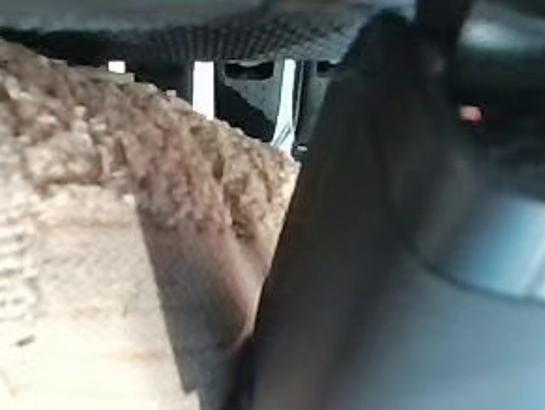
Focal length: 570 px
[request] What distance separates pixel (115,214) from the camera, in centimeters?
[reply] 8.1 cm.
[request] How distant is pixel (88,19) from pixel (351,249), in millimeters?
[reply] 42 mm.
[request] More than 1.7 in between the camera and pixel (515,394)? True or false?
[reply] True.
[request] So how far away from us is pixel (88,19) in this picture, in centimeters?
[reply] 6.7 cm.
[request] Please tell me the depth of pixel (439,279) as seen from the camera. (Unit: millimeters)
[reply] 60 mm.
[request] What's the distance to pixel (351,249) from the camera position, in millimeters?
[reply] 66 mm.
